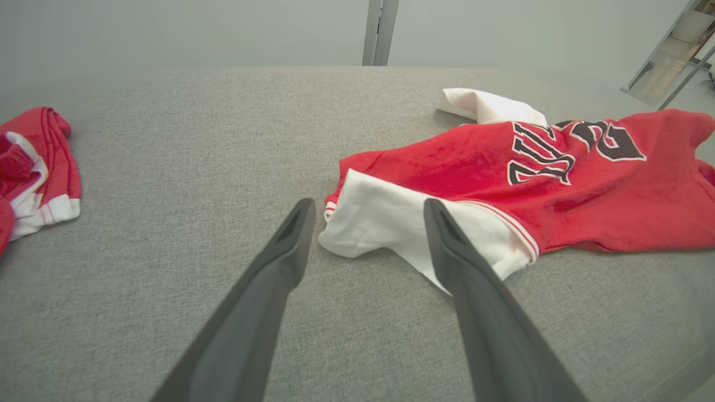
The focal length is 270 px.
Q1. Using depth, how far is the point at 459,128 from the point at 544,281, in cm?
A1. 13.1 cm.

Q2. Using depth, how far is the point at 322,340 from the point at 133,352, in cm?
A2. 9.9 cm.

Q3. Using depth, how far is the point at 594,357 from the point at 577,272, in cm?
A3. 6.0 cm.

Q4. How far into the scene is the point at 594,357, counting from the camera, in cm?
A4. 17.4 cm.

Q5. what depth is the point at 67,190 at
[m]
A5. 0.189 m.

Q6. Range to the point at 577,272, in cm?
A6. 20.5 cm.

